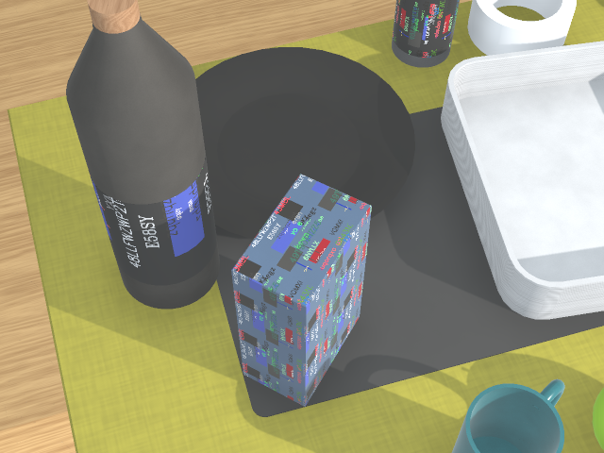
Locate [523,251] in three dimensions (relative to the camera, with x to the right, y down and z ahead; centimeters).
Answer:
(19.8, 2.2, 82.6)

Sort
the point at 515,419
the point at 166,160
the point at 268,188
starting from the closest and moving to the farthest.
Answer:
the point at 166,160
the point at 515,419
the point at 268,188

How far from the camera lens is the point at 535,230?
2.753ft

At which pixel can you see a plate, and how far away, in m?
(299,131), 0.904 m

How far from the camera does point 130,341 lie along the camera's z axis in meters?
0.780

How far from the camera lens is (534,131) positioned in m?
0.905

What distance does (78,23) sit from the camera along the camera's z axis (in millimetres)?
2302

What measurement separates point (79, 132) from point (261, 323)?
0.185m

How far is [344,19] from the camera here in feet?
7.583

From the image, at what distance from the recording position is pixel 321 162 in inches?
34.71

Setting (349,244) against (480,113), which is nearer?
(349,244)

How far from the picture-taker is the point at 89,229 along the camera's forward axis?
2.769 feet

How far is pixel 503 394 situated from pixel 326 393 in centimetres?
15.5

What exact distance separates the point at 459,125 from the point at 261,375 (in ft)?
0.982

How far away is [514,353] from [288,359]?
8.17 inches

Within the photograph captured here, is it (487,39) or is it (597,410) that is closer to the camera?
(597,410)

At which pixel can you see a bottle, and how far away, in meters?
(145, 156), 0.624 meters

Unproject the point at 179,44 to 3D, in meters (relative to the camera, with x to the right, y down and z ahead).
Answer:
(-0.300, -0.445, 2.260)

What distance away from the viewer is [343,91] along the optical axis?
92.6 centimetres
